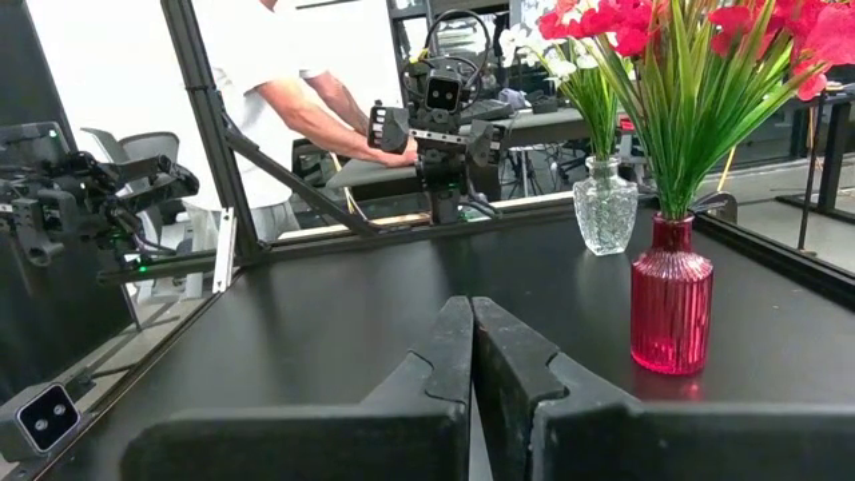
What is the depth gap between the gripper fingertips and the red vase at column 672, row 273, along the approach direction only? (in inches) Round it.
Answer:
The red vase at column 672, row 273: 8 inches.
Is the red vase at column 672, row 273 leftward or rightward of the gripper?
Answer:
That's right.
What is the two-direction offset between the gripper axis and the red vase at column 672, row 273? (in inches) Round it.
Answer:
The gripper should go 7 inches right and 3 inches down.
